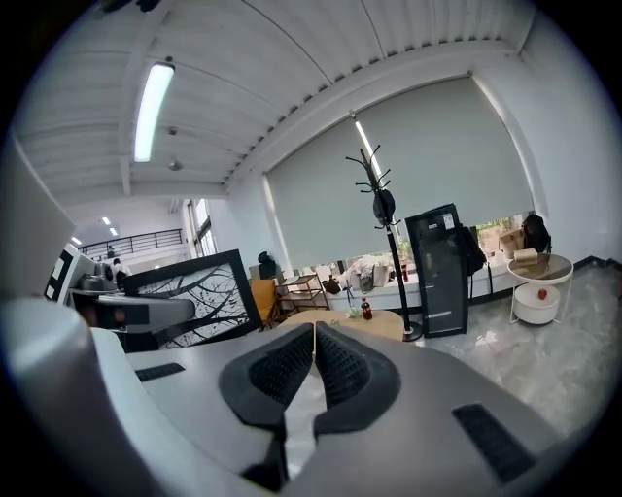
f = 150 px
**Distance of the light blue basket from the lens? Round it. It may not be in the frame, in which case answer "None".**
None

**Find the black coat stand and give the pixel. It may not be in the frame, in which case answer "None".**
(382, 204)

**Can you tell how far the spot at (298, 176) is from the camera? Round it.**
From the viewpoint of this photo, the spot at (298, 176) is 214 centimeters away.

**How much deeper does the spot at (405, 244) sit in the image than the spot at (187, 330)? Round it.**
The distance from the camera to the spot at (405, 244) exceeds that to the spot at (187, 330) by 144 centimeters.

